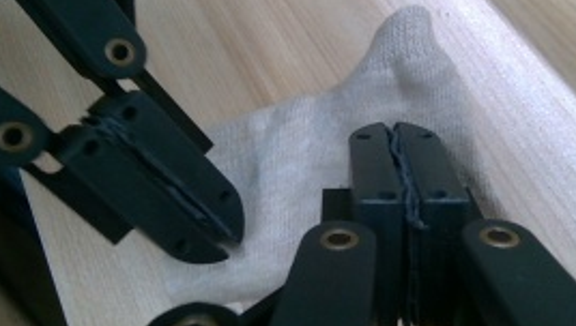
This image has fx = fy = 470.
Seen from the camera, the white sock at 304,161 lies at a depth of 10.8 cm.
The point at 448,262 sits 6.2 cm from the camera.
The picture puts the point at 491,125 at a depth of 13.7 cm.
